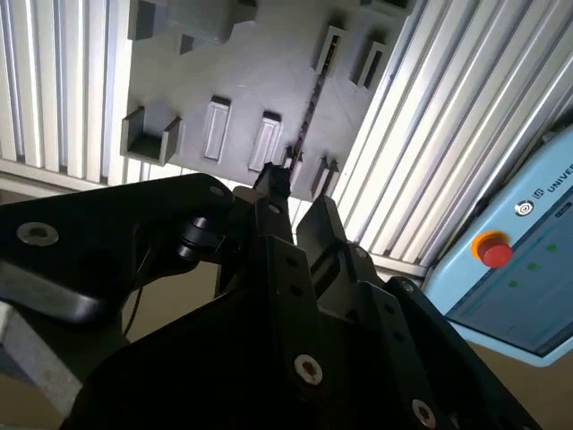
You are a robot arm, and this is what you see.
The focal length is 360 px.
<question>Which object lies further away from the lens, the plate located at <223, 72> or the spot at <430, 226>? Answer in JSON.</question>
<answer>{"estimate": "spot at <430, 226>"}</answer>
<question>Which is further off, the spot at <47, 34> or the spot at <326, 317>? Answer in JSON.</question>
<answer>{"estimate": "spot at <47, 34>"}</answer>
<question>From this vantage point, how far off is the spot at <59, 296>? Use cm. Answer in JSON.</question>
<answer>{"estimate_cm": 6.0}</answer>
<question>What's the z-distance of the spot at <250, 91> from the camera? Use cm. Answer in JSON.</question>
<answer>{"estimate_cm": 30.9}</answer>
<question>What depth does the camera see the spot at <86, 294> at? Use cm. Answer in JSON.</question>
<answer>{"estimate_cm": 6.1}</answer>
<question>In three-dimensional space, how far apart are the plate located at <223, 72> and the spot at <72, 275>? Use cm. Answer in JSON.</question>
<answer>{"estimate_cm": 27.3}</answer>
